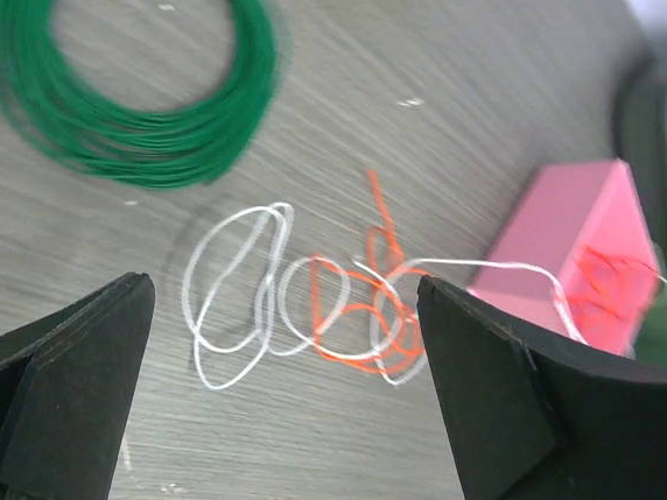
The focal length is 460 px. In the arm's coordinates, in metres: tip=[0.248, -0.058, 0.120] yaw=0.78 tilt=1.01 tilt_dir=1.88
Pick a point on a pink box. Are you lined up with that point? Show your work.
Pink box: pixel (577, 208)
Where the gripper would land if lowered vertically: (164, 258)
Offset right in the image ≈ 0.335 m
Offset up in the image ≈ 0.029 m
Image right, in the arm's axes = (cos(yaw), sin(yaw)) = (cos(0.78), sin(0.78)) = (0.711, 0.703)
Image up, in the arm's axes = (-sin(yaw), cos(yaw)) = (-0.703, 0.711)
Move = offset right × image right + offset up × image up = 0.335 × (0.711, 0.703) + 0.029 × (-0.703, 0.711) = (0.218, 0.256) m
New position = tip + move = (0.248, -0.058) + (0.218, 0.256) = (0.466, 0.198) m
Length of the move = √(0.218² + 0.256²) = 0.336 m
Lined up (within 0.02 m)? 0.336 ≥ 0.02, so no
